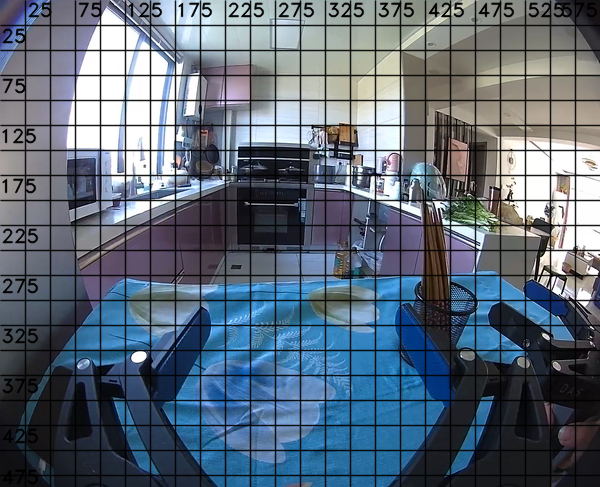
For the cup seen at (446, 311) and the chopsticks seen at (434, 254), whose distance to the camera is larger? chopsticks
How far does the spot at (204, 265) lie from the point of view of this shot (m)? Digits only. 1.53
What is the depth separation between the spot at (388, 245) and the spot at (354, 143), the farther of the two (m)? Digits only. 1.25
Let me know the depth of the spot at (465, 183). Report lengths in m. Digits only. 3.08
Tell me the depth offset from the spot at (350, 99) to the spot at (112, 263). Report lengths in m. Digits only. -2.10
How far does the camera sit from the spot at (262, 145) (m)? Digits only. 2.56
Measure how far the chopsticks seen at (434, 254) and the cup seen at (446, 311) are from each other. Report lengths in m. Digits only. 0.10
